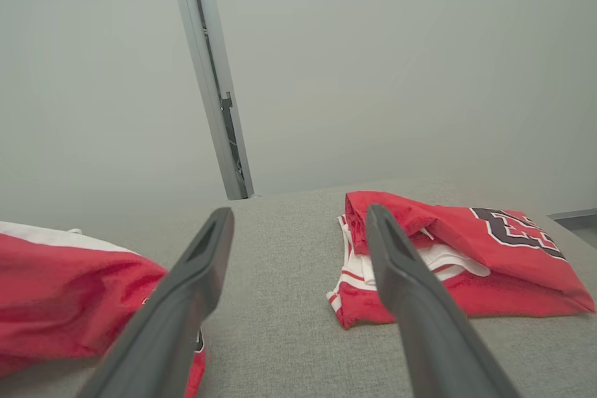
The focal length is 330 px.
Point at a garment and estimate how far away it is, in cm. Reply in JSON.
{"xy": [15, 295], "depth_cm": 22.5}
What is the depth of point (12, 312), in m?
0.225
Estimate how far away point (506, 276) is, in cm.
27.6
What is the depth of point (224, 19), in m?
0.697
